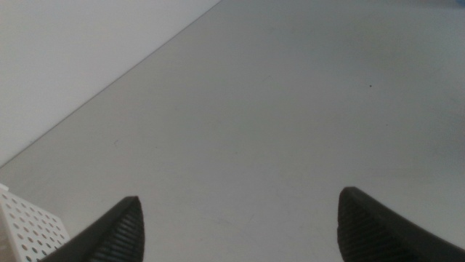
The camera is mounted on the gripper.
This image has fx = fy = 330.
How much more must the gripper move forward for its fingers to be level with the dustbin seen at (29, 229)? 232 mm
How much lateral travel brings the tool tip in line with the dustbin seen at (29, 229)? Left 250 mm
